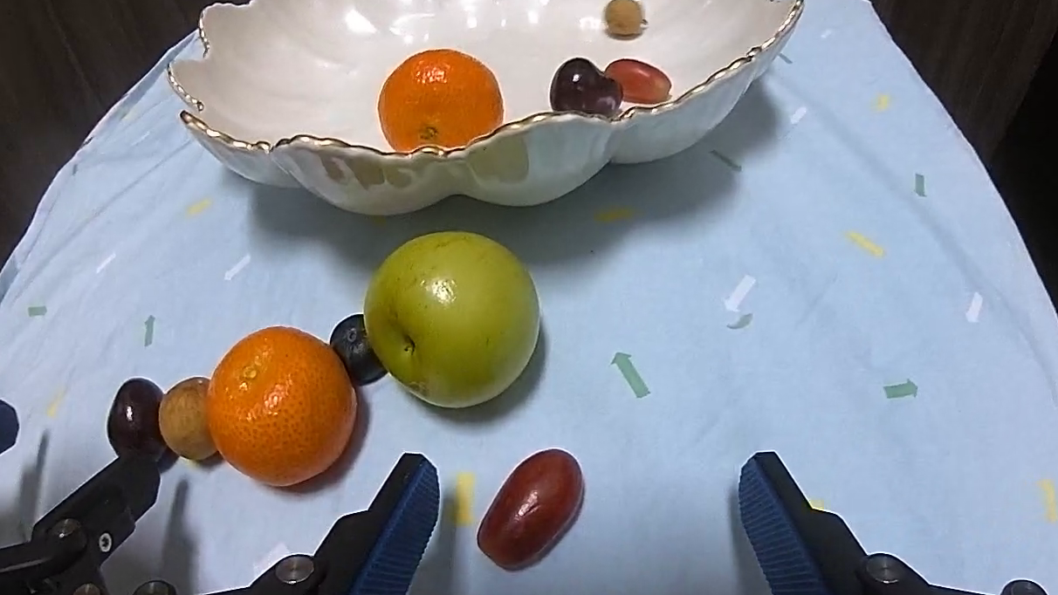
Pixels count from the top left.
**Of the green apple or the small tan fruit seen at (184,405), which one would someone be wrong to call the one on the left in this photo?**
The green apple.

**A horizontal scan of the image sees the small tan fruit seen at (184,405) before the green apple. At which edge, left or right, does the scan finish?**
Right.

**Suppose a haze effect is added that grows stronger toward the bottom of the picture; which of the red date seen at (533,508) or the green apple looks hazier?**
The red date.

**With one ping from a sonar on the camera, would it pick up the echo off the green apple before the one off the dark cherry seen at (577,86)?**
Yes.

